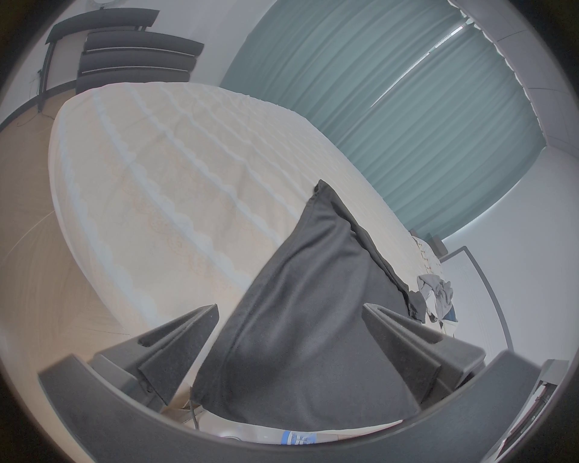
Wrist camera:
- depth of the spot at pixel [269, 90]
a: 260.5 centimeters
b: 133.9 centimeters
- b
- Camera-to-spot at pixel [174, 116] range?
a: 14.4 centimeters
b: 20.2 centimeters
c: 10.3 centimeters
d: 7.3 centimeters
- b
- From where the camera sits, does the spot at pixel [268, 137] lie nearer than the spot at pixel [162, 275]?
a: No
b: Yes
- a
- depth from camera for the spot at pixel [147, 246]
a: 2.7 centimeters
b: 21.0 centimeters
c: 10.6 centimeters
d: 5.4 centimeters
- c
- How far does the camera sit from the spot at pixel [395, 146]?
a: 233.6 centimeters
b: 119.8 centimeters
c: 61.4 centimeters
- b
